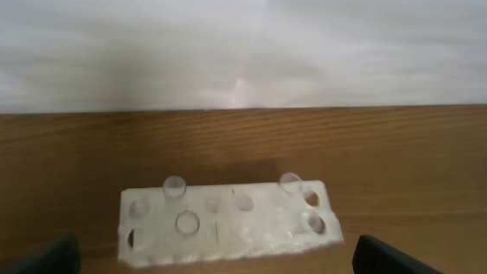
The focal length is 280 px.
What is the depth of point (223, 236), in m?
0.233
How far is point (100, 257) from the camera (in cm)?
28.7
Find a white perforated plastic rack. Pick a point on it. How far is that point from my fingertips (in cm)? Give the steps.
Where the fingertips would meet: at (216, 251), depth: about 9.7 cm
White perforated plastic rack: at (192, 223), depth: about 23.2 cm
Ahead = object depth - fingertip depth = 23.2 - 9.7 = 13.5 cm
Right of the fingertips: about -1.9 cm
Down from the fingertips: about 2.7 cm
Total distance = sqrt(ahead^2 + right^2 + down^2) = sqrt(13.5^2 + (-1.9)^2 + 2.7^2) = 13.9 cm
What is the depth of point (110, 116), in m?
0.363
